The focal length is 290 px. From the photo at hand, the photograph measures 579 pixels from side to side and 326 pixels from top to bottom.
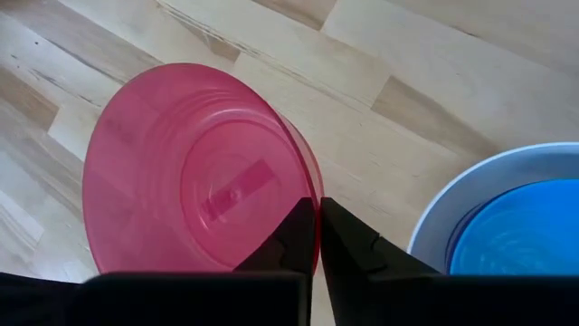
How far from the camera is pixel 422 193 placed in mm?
218

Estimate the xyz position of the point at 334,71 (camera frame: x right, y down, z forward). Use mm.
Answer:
(35, -77, 238)

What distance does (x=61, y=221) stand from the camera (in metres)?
0.305

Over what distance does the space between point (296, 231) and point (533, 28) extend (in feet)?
0.784

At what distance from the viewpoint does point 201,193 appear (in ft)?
0.488

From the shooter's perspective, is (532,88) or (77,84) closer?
(532,88)

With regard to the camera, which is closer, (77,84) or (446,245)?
(446,245)

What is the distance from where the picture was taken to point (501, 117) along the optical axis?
0.678ft

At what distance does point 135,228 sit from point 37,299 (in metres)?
0.051

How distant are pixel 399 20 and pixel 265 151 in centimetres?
17.0

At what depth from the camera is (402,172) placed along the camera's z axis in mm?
222

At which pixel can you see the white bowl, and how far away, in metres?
[434,217], 0.165 metres

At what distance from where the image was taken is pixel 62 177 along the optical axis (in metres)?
0.307

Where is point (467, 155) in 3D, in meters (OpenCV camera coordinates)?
(0.127, -0.008, 0.211)

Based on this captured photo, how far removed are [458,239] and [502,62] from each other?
13.7 cm

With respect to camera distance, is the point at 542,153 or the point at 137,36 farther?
the point at 137,36

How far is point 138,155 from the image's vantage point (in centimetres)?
15.0

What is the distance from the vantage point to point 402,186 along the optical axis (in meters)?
0.222
